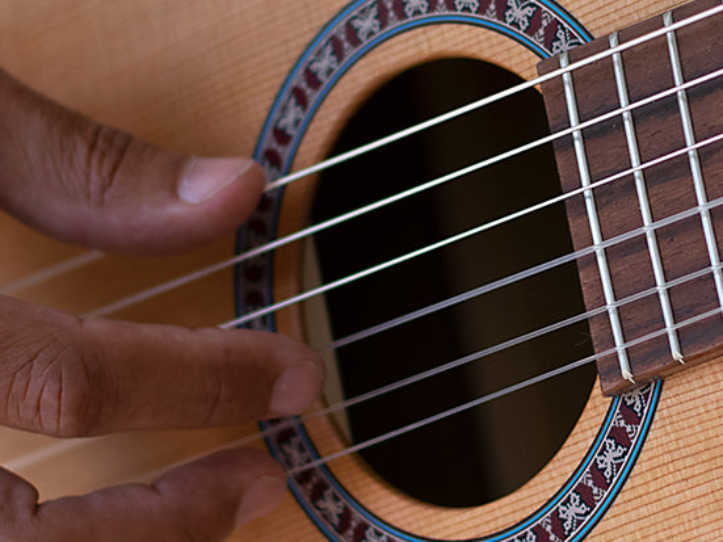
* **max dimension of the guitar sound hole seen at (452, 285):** 8.5 cm
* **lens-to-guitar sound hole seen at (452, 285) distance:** 44.0 cm
